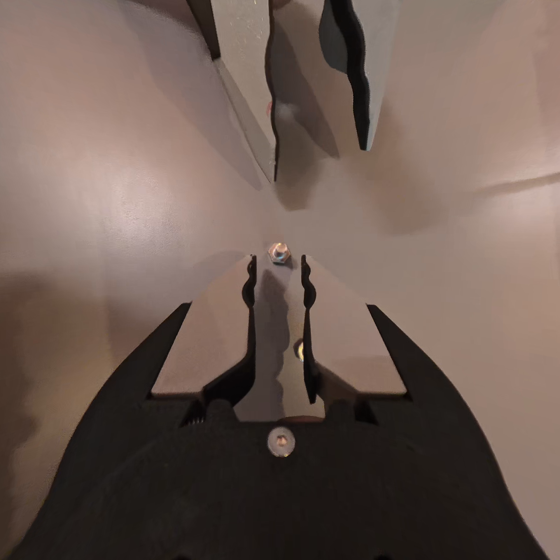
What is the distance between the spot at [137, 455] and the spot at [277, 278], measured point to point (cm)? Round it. 13 cm
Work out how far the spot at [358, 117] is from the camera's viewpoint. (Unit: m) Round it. 0.14 m
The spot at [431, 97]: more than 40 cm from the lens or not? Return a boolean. False
